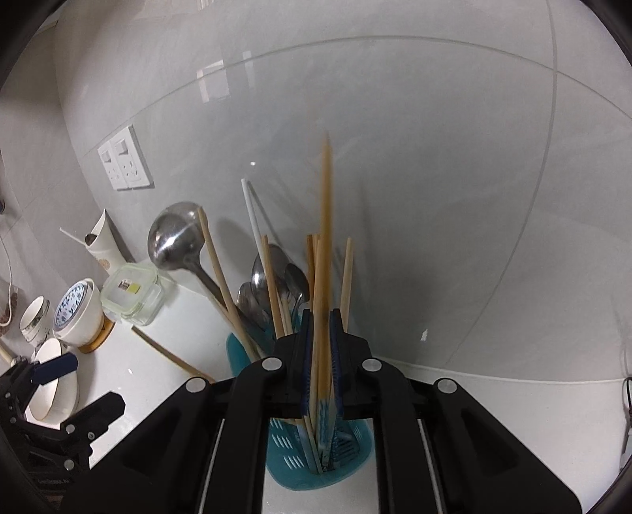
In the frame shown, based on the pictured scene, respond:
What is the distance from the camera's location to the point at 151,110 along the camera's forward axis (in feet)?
0.561

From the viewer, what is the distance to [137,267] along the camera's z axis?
1.420ft

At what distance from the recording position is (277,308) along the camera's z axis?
0.591 ft

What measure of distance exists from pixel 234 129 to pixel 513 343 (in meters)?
0.338

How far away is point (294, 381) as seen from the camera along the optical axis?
2.99 inches

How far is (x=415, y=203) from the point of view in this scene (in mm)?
149

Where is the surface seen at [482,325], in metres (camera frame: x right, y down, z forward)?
(0.157, 0.067, 0.195)

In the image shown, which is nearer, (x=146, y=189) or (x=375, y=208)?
(x=375, y=208)

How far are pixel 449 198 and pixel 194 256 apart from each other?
0.191m

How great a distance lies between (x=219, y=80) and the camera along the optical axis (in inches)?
5.24

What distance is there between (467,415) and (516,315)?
0.588 feet

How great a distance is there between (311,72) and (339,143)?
5.0 cm

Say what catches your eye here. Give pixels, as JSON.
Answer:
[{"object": "blurred wooden chopstick", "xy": [326, 237]}, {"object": "holder", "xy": [284, 467]}]

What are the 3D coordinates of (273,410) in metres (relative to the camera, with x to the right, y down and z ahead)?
(-0.016, 0.050, 0.067)

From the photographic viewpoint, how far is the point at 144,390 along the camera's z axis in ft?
0.931

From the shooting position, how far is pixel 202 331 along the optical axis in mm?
373

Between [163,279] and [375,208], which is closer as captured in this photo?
[375,208]

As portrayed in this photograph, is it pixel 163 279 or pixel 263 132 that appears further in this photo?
pixel 163 279
